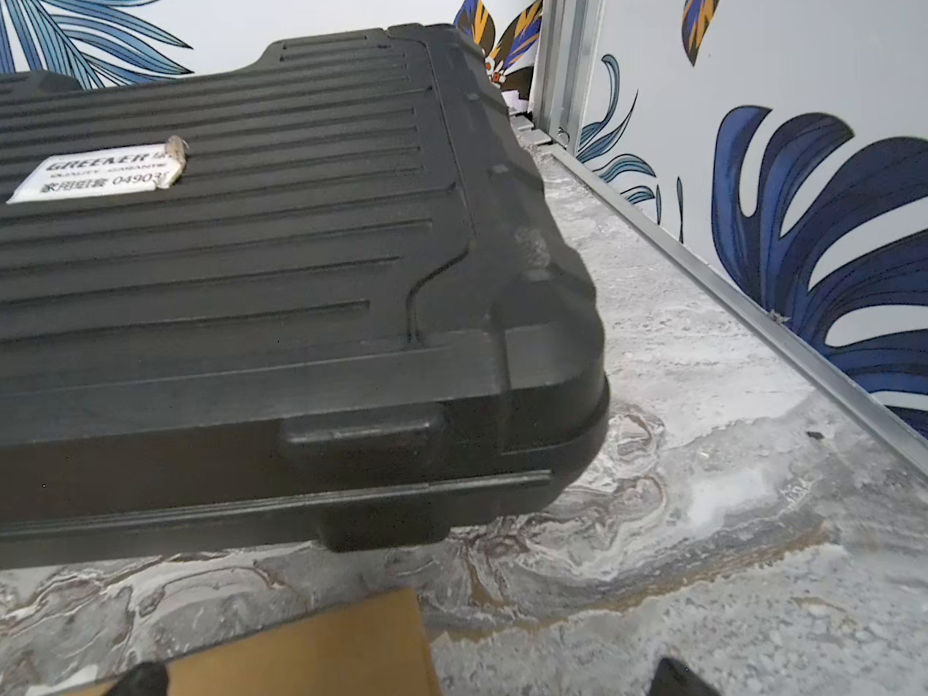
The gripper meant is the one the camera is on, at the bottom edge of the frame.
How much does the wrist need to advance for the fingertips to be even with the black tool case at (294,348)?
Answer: Roughly 62mm.
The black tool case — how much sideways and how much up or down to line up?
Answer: Adjust 33mm left and 43mm up.
